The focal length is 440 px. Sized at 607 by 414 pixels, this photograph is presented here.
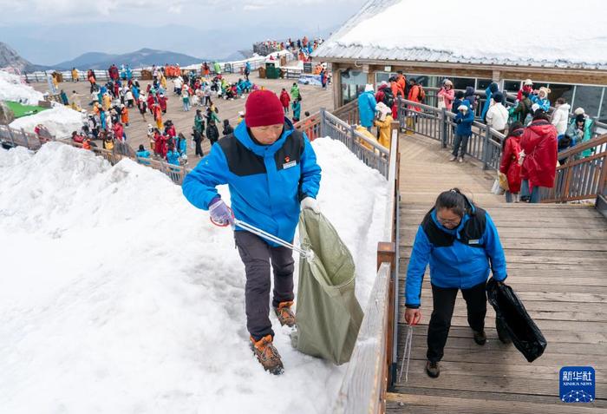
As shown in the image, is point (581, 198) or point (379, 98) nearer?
point (581, 198)

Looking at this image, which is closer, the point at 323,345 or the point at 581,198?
the point at 323,345

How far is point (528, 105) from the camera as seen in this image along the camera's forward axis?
10836mm

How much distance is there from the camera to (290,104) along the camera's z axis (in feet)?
88.2

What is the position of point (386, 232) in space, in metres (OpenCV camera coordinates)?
(0.63, 0.19, 3.36)

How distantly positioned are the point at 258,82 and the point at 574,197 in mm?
31729

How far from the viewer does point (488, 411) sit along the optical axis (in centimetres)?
336

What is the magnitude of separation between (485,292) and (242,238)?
6.96 feet

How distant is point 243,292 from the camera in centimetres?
489

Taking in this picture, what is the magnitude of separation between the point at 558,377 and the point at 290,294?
2.43 m

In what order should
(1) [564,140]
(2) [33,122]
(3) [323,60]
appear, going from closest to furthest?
(1) [564,140]
(3) [323,60]
(2) [33,122]

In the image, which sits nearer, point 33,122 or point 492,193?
point 492,193

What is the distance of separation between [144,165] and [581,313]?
1515cm

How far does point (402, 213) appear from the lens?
6738 mm

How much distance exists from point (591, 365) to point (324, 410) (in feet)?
7.62

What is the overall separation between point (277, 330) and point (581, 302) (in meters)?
3.13

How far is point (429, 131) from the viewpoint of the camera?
40.8 ft

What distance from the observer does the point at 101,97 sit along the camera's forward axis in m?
30.8

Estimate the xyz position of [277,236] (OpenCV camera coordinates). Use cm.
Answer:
(-22, 25, 377)

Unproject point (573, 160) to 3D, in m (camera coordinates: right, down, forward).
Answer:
(4.54, -0.79, 7.46)

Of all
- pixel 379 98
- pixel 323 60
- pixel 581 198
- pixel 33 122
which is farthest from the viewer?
pixel 33 122

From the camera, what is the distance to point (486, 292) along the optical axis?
3.79m

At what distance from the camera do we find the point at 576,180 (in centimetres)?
724
